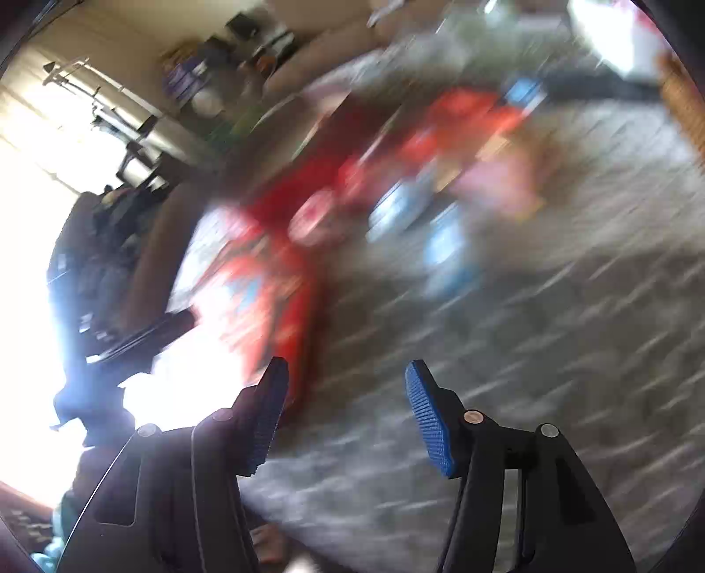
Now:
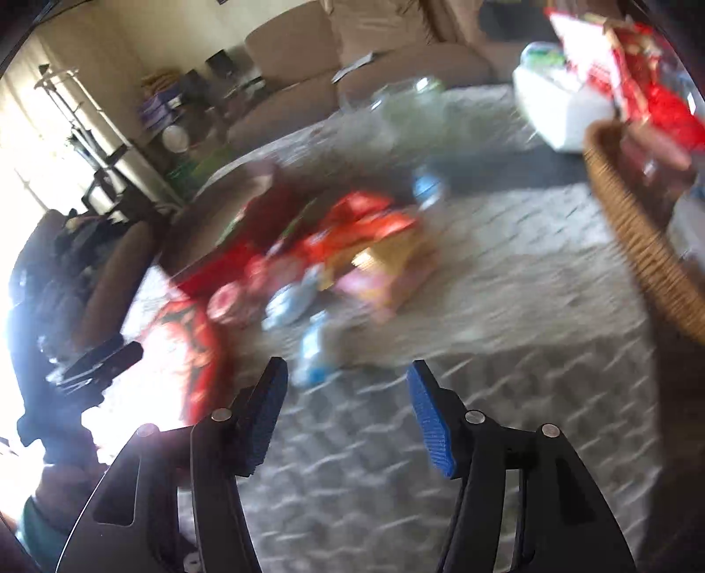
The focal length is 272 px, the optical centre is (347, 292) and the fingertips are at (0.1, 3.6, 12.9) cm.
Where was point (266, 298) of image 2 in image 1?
[367, 206]
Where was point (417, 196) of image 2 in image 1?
[515, 104]
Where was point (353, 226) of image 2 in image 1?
[460, 124]
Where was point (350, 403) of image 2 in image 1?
[497, 317]
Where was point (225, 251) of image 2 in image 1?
[303, 165]
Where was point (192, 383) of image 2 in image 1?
[275, 319]
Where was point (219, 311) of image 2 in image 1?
[307, 226]
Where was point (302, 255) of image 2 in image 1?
[405, 157]
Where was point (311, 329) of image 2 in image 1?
[435, 234]
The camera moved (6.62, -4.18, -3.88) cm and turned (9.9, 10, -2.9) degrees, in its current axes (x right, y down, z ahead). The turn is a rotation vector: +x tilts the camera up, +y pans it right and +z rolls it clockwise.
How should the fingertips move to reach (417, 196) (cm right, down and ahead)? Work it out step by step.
Match in image 1: (515, 104)
Lens distortion: too large to triangulate
Depth: about 29.1 cm
Right of the camera: about 8.2 cm
Down from the camera: about -10.9 cm
Offset = (right, down, depth) - fingertips = (8.2, -10.9, 29.1) - (0.1, 3.6, 12.9) = (8.1, -14.5, 16.2) cm
Between the fingers? no
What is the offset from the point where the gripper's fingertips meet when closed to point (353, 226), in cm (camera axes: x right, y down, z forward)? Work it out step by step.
Match in image 1: (460, 124)
Lens distortion: too large to triangulate
Depth: about 28.6 cm
Right of the camera: about 0.7 cm
Down from the camera: about -7.1 cm
Offset = (right, down, depth) - fingertips = (0.7, -7.1, 28.6) - (0.1, 3.6, 12.9) = (0.6, -10.7, 15.7) cm
Between the fingers? no
